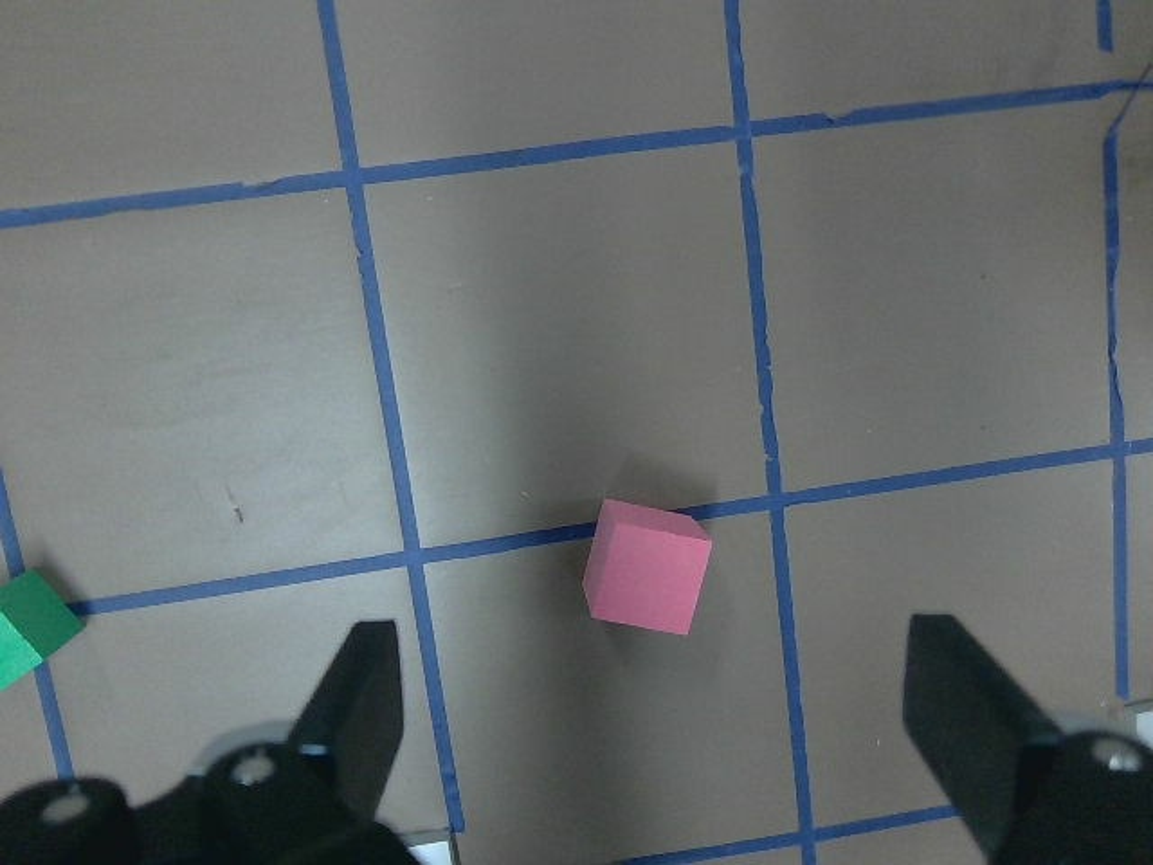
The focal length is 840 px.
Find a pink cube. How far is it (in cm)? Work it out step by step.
Position in the image: (651, 554)
Edges: (632, 623), (660, 510)
Apparent size = √((660 − 632)² + (623 − 510)²) = 116 px
True size ≈ 7.2 cm
Depth = focal length × true size / apparent size = 840 × 7.2 / 116 = 52.1 cm
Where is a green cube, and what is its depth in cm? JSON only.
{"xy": [38, 622], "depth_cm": 49.1}
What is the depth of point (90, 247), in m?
0.487
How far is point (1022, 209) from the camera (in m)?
0.541
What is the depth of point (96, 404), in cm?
49.9
